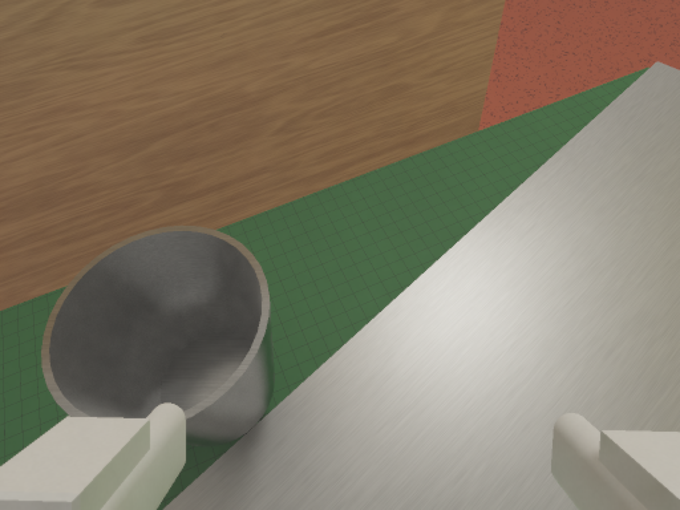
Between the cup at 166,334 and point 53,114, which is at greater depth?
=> Point 53,114 is the farther one.
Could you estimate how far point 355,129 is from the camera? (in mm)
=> Roughly 566 mm from the viewpoint.
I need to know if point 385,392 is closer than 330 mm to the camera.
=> Yes.
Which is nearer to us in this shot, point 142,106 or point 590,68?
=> Point 142,106 is closer to the camera.
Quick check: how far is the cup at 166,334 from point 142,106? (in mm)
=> Looks like 273 mm.
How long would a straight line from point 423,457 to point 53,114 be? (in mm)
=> My estimate is 401 mm.
